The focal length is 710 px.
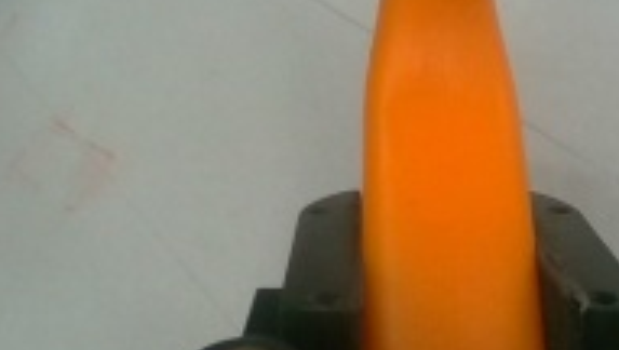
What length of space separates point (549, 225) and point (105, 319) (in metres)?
0.156

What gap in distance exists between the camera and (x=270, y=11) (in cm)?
24.9

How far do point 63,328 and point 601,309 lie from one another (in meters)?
0.183

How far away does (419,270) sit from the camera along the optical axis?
8.4 centimetres

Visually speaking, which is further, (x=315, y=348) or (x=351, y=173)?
(x=351, y=173)

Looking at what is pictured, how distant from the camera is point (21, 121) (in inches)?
10.95

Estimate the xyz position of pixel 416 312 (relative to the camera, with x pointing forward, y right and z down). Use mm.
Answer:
(81, 13, 16)

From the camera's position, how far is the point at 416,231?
8.6 cm

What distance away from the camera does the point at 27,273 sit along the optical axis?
0.236 meters

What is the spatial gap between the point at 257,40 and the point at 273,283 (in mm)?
91

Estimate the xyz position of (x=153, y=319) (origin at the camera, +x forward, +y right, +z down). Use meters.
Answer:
(0.205, -0.044, 0.042)

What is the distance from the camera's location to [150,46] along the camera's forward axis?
0.268 metres

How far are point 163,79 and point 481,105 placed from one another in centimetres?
17.8

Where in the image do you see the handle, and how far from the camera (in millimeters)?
(448, 225), 86 millimeters

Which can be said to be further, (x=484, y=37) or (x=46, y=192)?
(x=46, y=192)

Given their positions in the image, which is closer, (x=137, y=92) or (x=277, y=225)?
(x=277, y=225)

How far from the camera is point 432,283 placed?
3.25 inches

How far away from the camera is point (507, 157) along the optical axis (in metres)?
0.091
